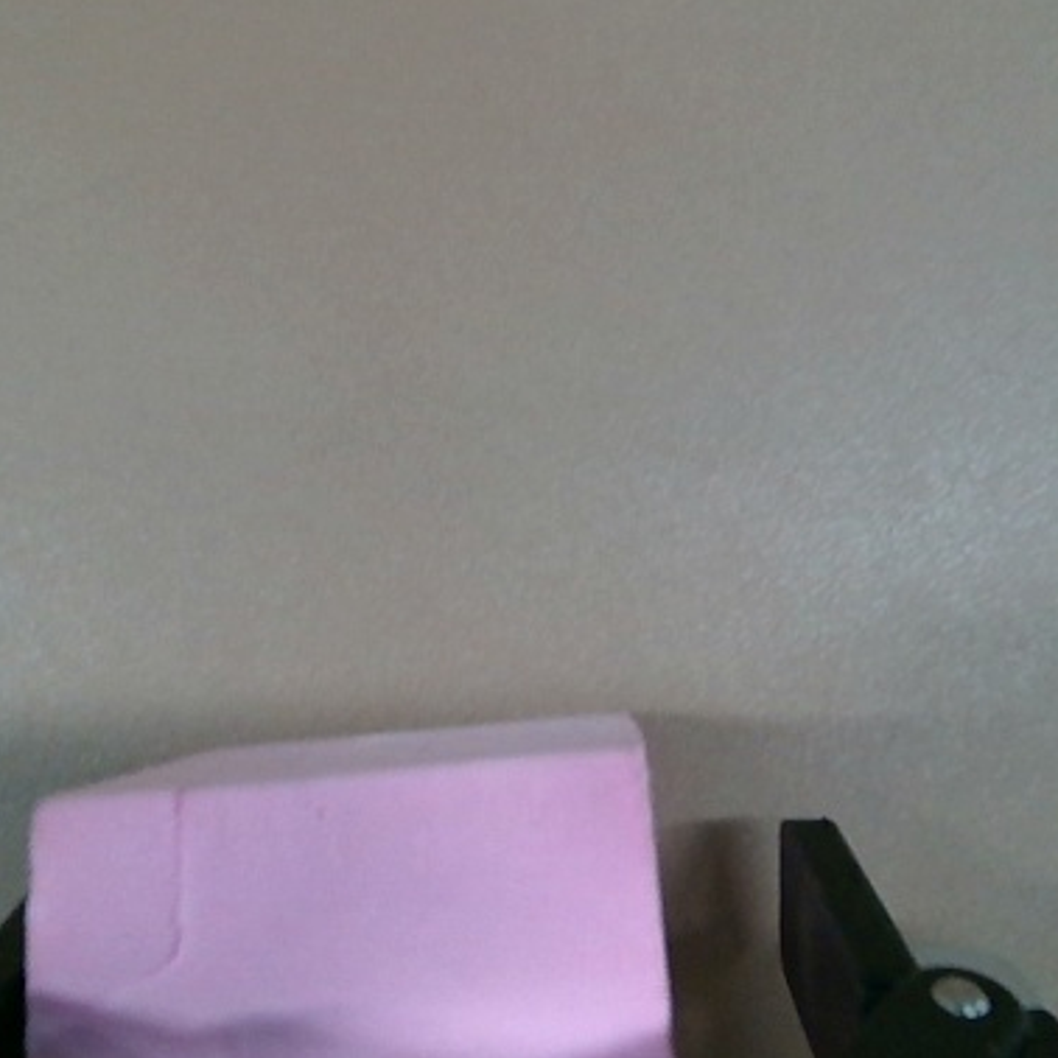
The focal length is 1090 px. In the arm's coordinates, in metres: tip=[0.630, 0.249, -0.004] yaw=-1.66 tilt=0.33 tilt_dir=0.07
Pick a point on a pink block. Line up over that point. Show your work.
Pink block: pixel (370, 925)
Spot straight below the gripper: (464, 840)
Error right in the image ≈ -0.003 m
Error up in the image ≈ 0.000 m
Image right, in the arm's axes = (cos(yaw), sin(yaw)) = (cos(-1.66), sin(-1.66)) = (-0.089, -0.996)
Image up, in the arm's axes = (-sin(yaw), cos(yaw)) = (0.996, -0.089)
Move = error right × image right + error up × image up = -0.003 × (-0.089, -0.996) + 0.000 × (0.996, -0.089) = (0.000, 0.003) m
Goal = tip + move = (0.630, 0.249) + (0.000, 0.003) = (0.630, 0.252) m
Distance to move = √(0.000² + 0.003²) = 0.003 m
Lined up before moving (within 0.02 m)? 0.003 < 0.02, so yes
